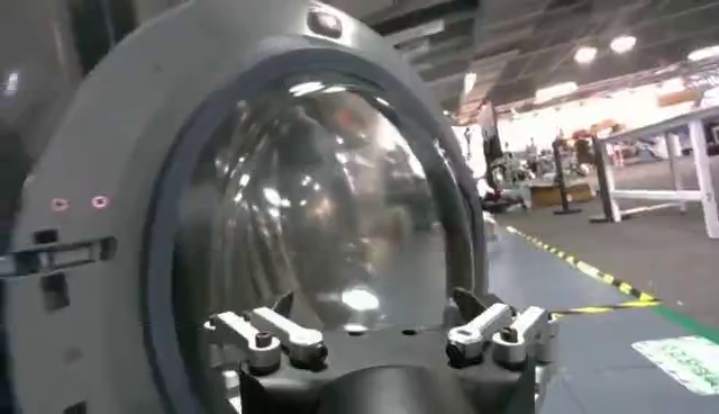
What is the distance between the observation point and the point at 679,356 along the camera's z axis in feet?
3.49

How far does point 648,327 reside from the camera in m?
1.29
